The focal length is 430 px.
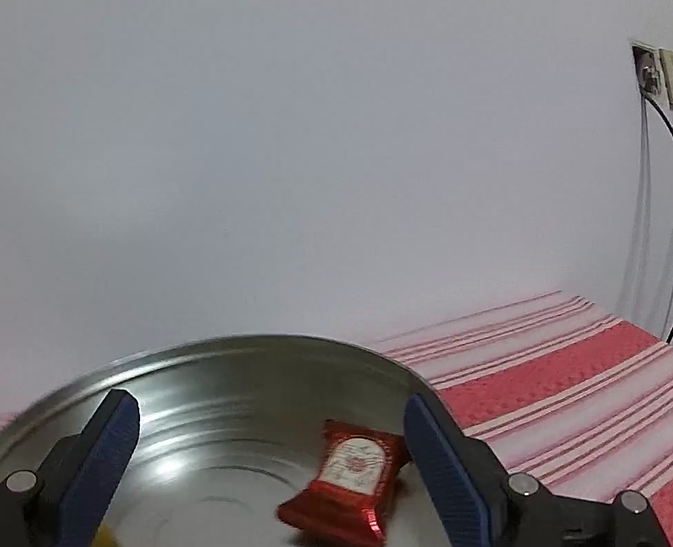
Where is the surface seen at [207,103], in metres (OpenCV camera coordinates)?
(-0.096, -0.133, 0.301)

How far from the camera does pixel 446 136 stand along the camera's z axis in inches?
14.40

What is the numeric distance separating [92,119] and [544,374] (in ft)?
1.34

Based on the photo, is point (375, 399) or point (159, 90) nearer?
point (375, 399)

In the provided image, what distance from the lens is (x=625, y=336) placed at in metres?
0.33

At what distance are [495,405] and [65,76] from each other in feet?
1.35

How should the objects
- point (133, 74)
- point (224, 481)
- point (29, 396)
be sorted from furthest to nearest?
point (29, 396) > point (133, 74) > point (224, 481)

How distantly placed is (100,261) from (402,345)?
27.6 cm

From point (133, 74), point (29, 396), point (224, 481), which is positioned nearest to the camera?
point (224, 481)

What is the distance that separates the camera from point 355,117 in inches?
13.28

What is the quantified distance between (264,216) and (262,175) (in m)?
0.03

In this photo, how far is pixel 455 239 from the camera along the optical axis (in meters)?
0.40

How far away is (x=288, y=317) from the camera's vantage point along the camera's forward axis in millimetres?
369

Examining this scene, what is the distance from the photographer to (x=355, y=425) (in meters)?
0.23

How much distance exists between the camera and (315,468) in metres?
0.24

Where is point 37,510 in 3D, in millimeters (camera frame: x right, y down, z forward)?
(-54, 46, 57)

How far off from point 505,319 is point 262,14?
1.161 ft

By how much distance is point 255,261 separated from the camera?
0.35 meters

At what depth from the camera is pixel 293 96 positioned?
0.32 meters

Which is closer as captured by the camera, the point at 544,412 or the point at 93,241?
the point at 544,412

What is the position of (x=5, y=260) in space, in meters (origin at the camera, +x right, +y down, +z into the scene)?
(-0.281, -0.012, 0.284)

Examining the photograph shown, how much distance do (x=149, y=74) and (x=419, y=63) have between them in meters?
0.23

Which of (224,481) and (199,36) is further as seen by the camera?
(199,36)
